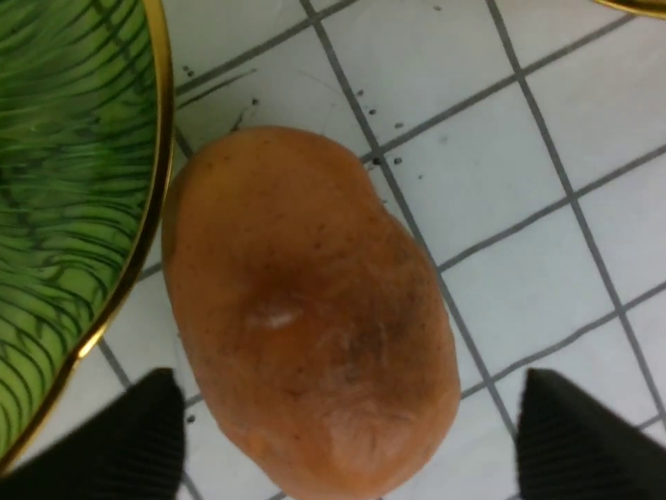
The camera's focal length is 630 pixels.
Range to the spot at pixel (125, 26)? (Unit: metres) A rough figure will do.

The camera is 0.15 m from the spot at pixel (125, 26).

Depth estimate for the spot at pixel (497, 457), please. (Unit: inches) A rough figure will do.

The camera is 8 in from the spot at pixel (497, 457).

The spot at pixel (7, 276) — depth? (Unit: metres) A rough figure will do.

Its depth is about 0.17 m.

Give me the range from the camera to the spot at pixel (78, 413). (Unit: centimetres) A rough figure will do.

Roughly 18 cm.

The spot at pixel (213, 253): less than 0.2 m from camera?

yes

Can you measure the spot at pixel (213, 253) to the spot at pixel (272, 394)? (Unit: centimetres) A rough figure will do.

Around 3 cm, point to point.

